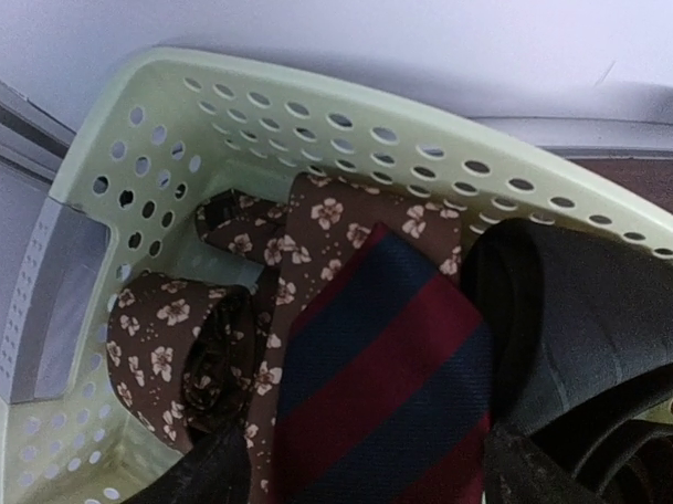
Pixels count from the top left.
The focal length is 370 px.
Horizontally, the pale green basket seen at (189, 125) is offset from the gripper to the left.
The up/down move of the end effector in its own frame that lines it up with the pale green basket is 7.7 cm up.
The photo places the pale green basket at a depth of 14.4 cm.
